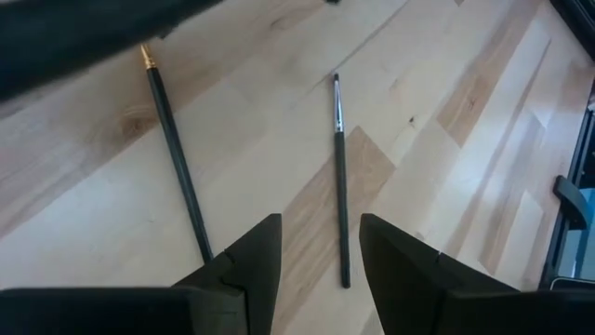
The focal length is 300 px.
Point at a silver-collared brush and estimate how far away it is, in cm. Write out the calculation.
Location: (341, 186)
Endpoints: (336, 72), (345, 287)
Span in pixels = √((345 − 336)² + (287 − 72)²) = 215 px
Real span ≈ 15.7 cm
Distance from the camera = focal length × real span / span in pixels = 300 × 15.7 / 215 = 21.9 cm
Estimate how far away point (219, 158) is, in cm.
18.1
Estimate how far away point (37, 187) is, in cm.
14.0
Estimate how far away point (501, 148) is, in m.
0.31
